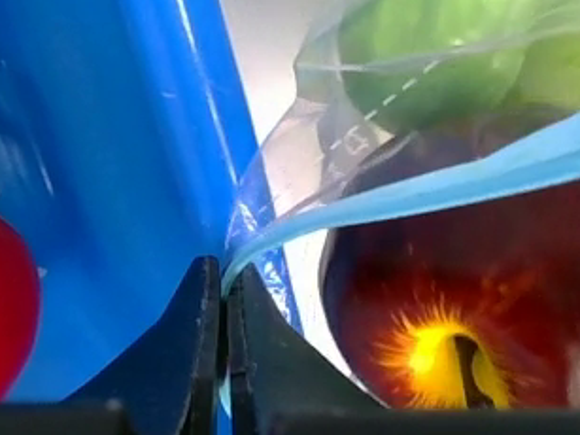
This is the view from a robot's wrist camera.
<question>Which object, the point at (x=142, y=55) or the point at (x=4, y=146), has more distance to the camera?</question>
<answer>the point at (x=4, y=146)</answer>
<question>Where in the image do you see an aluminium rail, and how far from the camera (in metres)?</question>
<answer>The camera can't see the aluminium rail from here.</answer>
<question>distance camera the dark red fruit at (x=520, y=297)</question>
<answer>0.141 m</answer>
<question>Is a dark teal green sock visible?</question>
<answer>no</answer>
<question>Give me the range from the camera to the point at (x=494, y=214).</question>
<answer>0.146 m</answer>
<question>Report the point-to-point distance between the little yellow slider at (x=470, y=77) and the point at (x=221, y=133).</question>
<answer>The camera can't see the little yellow slider from here.</answer>
